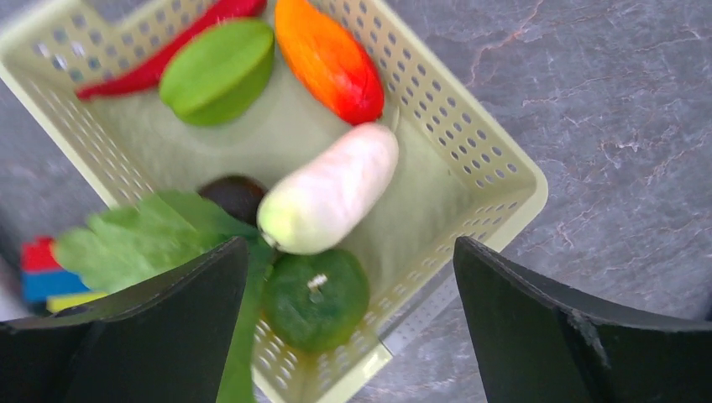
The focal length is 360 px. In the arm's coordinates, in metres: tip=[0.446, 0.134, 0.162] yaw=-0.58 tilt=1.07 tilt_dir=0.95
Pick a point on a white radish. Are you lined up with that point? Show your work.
White radish: at (332, 189)
Going straight down, the gripper lands at: (342, 253)
Error right in the picture ≈ -0.007 m
Error up in the picture ≈ 0.038 m
Picture right, in the arm's axes = (cos(yaw), sin(yaw)) = (cos(-0.58), sin(-0.58)) = (0.836, -0.548)
Picture up, in the arm's axes = (-sin(yaw), cos(yaw)) = (0.548, 0.836)
Move = error right × picture right + error up × picture up = -0.007 × (0.836, -0.548) + 0.038 × (0.548, 0.836) = (0.015, 0.036) m
Goal = tip + move = (0.446, 0.134) + (0.015, 0.036) = (0.461, 0.170) m
Distance to move = √(0.015² + 0.036²) = 0.039 m
Lined up (within 0.02 m)? 0.039 ≥ 0.02, so no
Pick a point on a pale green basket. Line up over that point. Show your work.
Pale green basket: at (504, 159)
Going straight down, the gripper lands at: (342, 253)
Error right in the picture ≈ 0.109 m
Error up in the picture ≈ 0.062 m
Picture right, in the arm's axes = (cos(yaw), sin(yaw)) = (cos(-0.58), sin(-0.58)) = (0.836, -0.548)
Picture up, in the arm's axes = (-sin(yaw), cos(yaw)) = (0.548, 0.836)
Move = error right × picture right + error up × picture up = 0.109 × (0.836, -0.548) + 0.062 × (0.548, 0.836) = (0.125, -0.008) m
Goal = tip + move = (0.446, 0.134) + (0.125, -0.008) = (0.571, 0.126) m
Distance to move = √(0.125² + (-0.008)²) = 0.125 m
Already lined up (within 0.02 m)? 0.125 ≥ 0.02, so no
